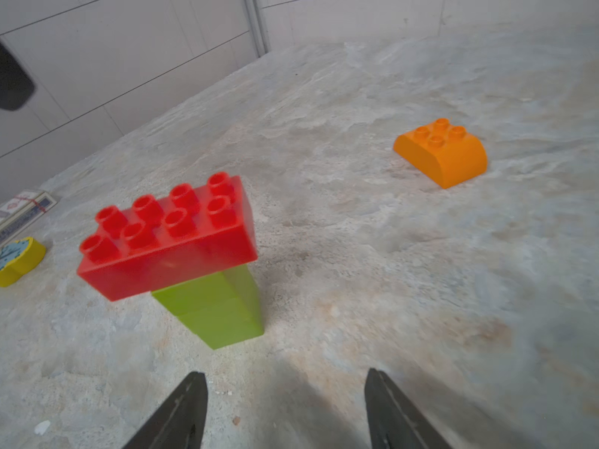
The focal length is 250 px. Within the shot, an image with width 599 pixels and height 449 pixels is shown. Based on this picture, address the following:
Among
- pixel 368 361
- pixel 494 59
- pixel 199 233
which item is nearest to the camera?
pixel 199 233

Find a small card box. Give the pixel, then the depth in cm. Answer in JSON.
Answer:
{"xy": [10, 215], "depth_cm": 30.0}

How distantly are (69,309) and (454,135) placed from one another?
12.70 inches

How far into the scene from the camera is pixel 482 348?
4.53 inches

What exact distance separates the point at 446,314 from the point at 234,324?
0.351ft

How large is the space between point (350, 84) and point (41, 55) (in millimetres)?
503

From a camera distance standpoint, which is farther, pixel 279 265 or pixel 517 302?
pixel 279 265

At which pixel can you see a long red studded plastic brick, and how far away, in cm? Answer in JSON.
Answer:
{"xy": [169, 237], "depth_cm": 8.5}

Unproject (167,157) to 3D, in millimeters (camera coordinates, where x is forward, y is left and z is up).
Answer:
(343, 184, 86)

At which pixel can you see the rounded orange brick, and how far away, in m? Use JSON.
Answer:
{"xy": [442, 156], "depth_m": 0.182}

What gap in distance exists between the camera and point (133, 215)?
9.5cm

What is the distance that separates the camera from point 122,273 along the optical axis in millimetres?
85

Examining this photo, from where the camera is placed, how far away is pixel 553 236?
0.15 meters

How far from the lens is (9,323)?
0.20m

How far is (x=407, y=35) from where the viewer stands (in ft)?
1.39

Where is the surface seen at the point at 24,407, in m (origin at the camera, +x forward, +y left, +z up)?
(0.141, 0.172, -0.106)

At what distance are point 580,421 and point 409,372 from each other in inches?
2.18

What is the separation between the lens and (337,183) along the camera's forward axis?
219 millimetres

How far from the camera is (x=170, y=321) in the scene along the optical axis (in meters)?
0.16

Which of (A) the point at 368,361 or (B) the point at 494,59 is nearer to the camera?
(A) the point at 368,361
